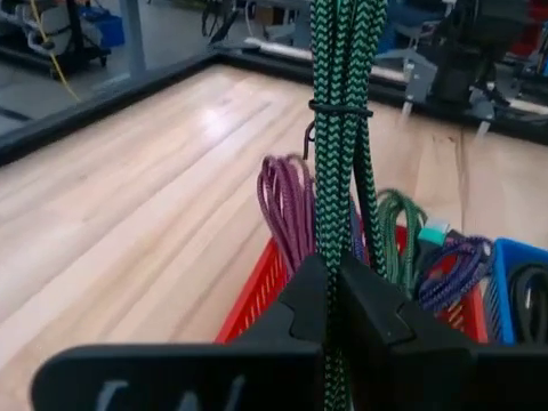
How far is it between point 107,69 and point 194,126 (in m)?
2.93

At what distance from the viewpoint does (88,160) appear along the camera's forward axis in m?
0.35

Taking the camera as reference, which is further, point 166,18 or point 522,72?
point 166,18

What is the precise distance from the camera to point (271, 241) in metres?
0.20

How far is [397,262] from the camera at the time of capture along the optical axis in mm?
174

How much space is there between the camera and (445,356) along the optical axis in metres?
0.04

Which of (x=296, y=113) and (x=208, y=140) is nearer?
(x=208, y=140)

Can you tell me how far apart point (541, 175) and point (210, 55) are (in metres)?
0.50

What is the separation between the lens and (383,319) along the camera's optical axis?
0.217 feet

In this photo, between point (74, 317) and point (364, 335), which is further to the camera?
point (74, 317)

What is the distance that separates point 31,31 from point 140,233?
295.1 cm

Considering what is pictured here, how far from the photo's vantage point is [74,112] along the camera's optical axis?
0.39 m

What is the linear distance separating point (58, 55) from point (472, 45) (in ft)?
9.49

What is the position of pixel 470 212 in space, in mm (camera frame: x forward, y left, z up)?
(339, -187, -7)

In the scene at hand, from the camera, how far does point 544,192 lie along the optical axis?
382 mm

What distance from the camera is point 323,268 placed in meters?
0.09

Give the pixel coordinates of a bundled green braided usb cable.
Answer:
(338, 136)

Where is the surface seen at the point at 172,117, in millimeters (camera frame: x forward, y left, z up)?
(441, 117, 103)
